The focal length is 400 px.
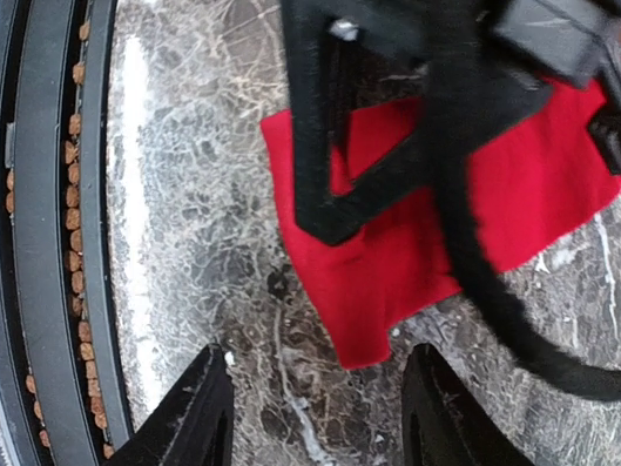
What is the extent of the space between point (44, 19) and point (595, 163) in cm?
24.8

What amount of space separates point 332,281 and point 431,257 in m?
0.042

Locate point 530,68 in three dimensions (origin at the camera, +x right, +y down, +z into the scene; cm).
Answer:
(4.3, -3.2, 6.7)

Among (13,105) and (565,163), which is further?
(565,163)

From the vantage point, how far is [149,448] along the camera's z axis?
0.154 ft

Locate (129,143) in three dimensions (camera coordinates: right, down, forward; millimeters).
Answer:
(-65, -32, 133)

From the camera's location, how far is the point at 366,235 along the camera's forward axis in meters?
0.139

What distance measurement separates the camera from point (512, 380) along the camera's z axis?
16.2 centimetres

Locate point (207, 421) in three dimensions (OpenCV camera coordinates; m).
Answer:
(-0.018, 0.032, 0.062)

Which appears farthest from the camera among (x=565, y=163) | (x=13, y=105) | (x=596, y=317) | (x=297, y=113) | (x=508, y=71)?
(x=596, y=317)

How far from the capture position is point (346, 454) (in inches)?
5.88

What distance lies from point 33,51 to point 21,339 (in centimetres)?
11.5

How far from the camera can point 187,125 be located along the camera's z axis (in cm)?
13.6

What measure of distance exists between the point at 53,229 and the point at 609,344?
10.64 inches

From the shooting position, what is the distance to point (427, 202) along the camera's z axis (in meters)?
0.143

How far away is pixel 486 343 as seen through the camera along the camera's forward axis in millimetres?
159

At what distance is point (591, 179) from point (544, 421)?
0.402 feet

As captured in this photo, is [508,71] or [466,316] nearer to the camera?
[508,71]

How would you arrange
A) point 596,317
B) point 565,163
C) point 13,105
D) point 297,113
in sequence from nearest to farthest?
1. point 297,113
2. point 13,105
3. point 565,163
4. point 596,317

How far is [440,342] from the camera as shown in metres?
0.154

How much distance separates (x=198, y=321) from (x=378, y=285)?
0.065 metres

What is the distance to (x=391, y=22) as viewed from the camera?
0.244ft

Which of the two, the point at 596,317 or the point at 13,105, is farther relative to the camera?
the point at 596,317
